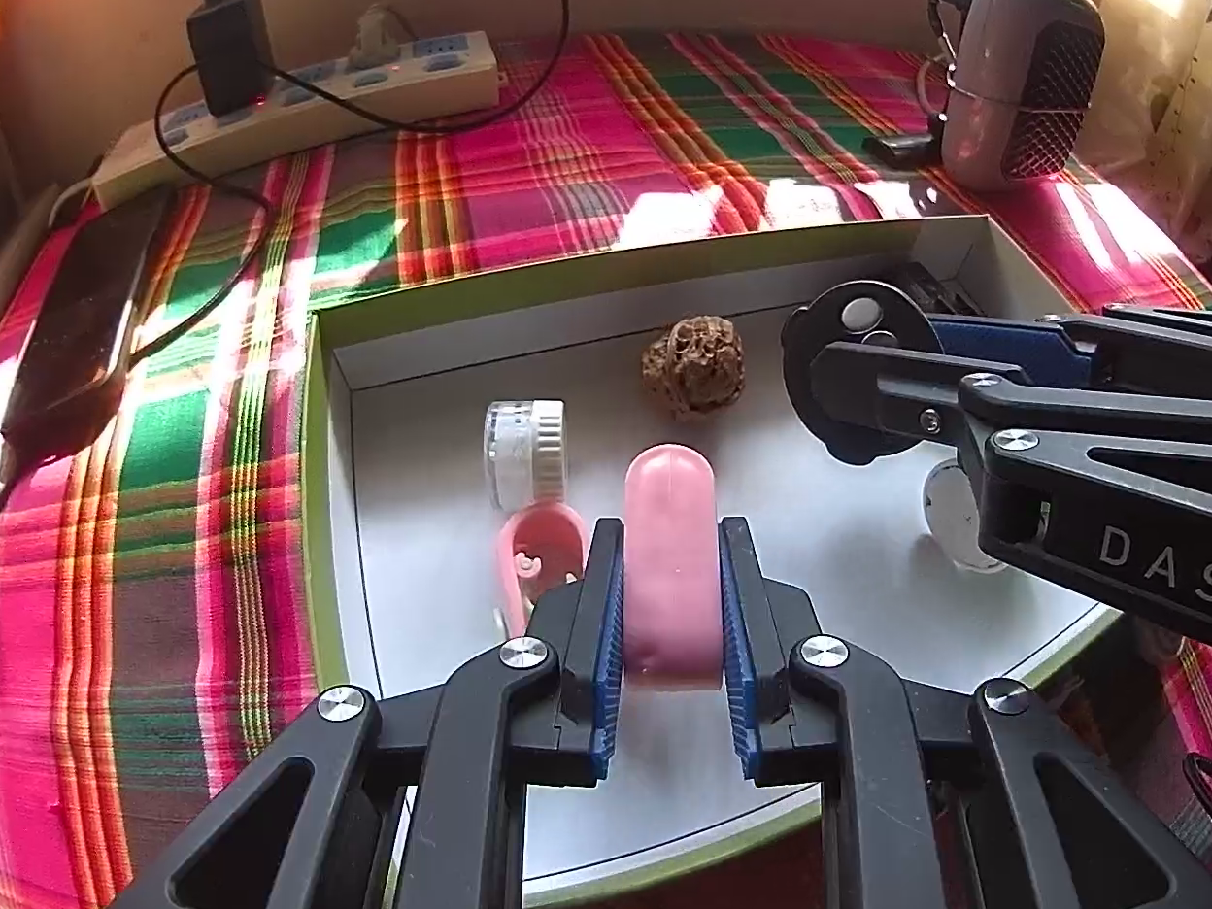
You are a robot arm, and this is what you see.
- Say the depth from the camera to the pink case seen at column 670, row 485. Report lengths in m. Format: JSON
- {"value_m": 0.116}
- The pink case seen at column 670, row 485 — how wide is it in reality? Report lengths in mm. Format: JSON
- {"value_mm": 17}
